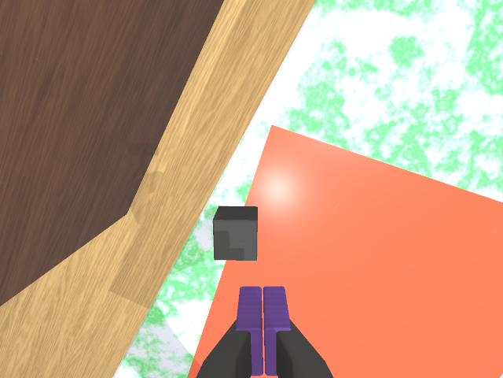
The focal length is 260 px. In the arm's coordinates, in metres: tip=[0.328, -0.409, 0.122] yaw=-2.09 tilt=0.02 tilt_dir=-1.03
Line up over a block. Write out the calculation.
Block: at (235, 233)
Where the gripper would land: (259, 214)
Gap right in the image ≈ -0.020 m
Gap up in the image ≈ -0.002 m
Image right, in the arm's axes = (cos(yaw), sin(yaw)) = (cos(-2.09), sin(-2.09)) = (-0.496, -0.868)
Image up, in the arm's axes = (-sin(yaw), cos(yaw)) = (0.868, -0.496)
Move = gap right × image right + gap up × image up = -0.020 × (-0.496, -0.868) + (-0.002) × (0.868, -0.496) = (0.008, 0.018) m
Target = tip + move = (0.328, -0.409) + (0.008, 0.018) = (0.336, -0.391) m
Length of the move = √(0.008² + 0.018²) = 0.01970 m
Lined up already (within 0.02 m)? 0.01970 < 0.02, so yes
